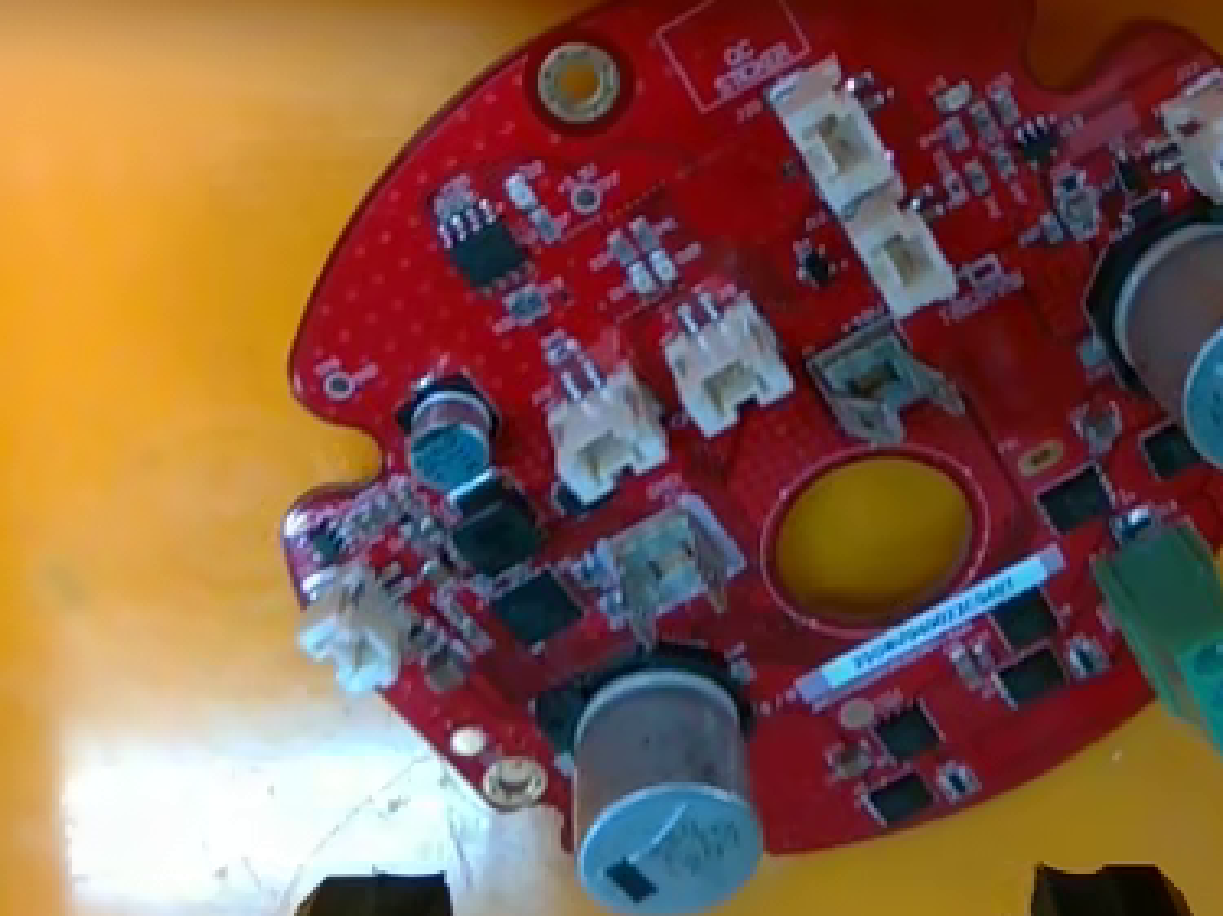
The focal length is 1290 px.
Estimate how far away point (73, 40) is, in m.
0.102
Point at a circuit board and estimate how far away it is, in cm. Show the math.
Position in the image: (634, 291)
Endpoints: (285, 540), (1096, 314)
Apparent size = √((1096 - 285)² + (540 - 314)²) = 842 px
Actual size ≈ 7.2 cm
Depth = focal length · actual size / apparent size = 1290 · 7.2 / 842 = 11.0 cm
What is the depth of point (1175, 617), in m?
0.113
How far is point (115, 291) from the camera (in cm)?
10.9
